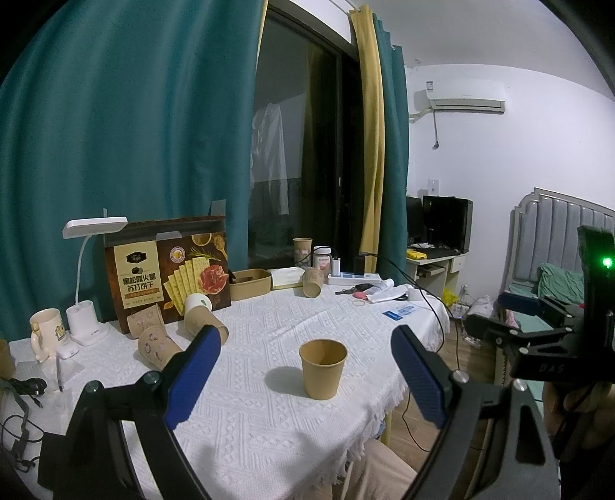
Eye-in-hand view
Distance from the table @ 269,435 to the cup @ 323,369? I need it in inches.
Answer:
4.7 inches
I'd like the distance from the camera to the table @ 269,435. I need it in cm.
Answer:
24.6 centimeters
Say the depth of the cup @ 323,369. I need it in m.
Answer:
0.293 meters
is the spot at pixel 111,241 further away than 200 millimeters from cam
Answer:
Yes
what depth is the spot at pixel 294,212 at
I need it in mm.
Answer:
1563 millimeters
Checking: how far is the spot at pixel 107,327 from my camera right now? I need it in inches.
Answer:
16.7 inches
